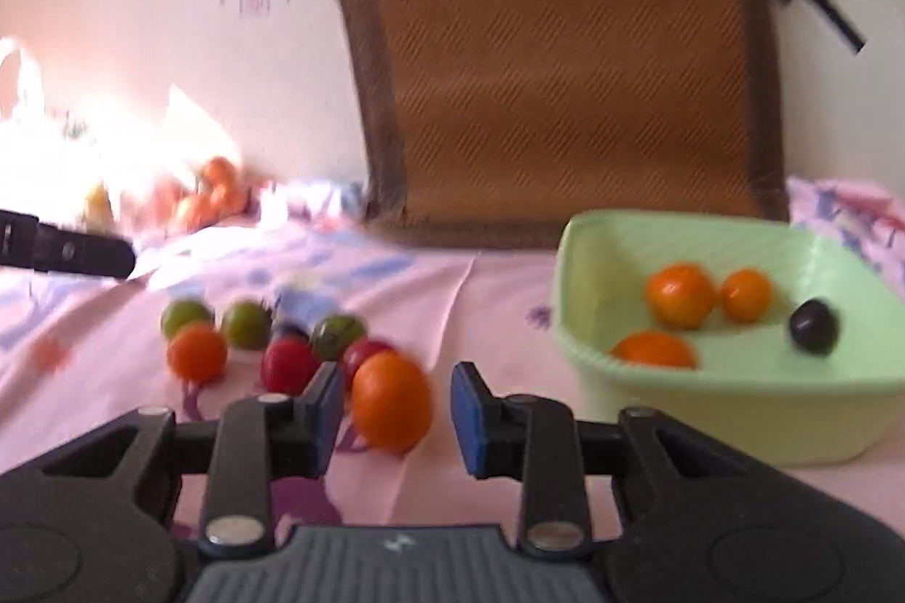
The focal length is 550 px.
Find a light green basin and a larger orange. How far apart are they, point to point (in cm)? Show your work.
Light green basin: at (750, 422), depth ≈ 14.9 cm
Larger orange: at (391, 400), depth ≈ 19.3 cm
Difference across the image ≈ 12.2 cm
Depth difference = 19.3 - 14.9 = 4.4 cm
Total distance = √(difference across the image² + depth difference²) = √(12.2² + 4.4²) = 13.0 cm
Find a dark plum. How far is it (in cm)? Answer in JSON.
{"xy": [813, 327], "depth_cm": 21.2}
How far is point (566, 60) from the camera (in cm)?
42.0
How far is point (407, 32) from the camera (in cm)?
45.4
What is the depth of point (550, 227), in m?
0.419
